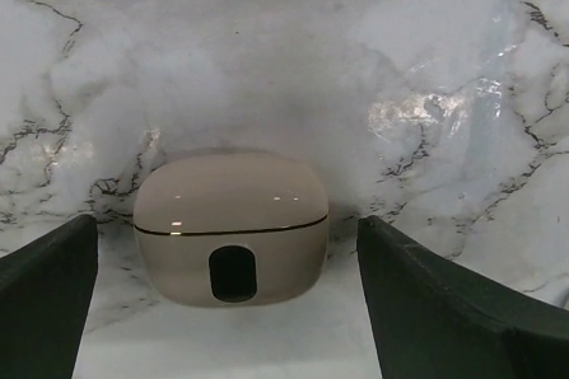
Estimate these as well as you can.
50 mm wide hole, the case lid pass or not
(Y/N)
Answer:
Y
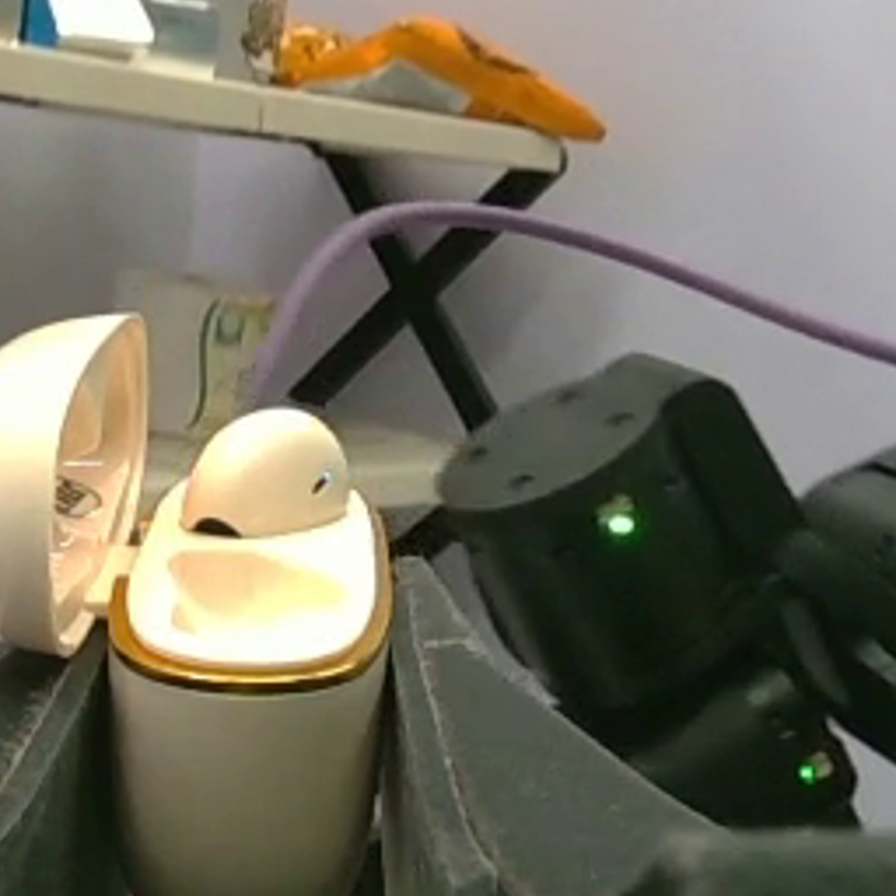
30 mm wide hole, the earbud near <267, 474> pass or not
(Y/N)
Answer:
Y
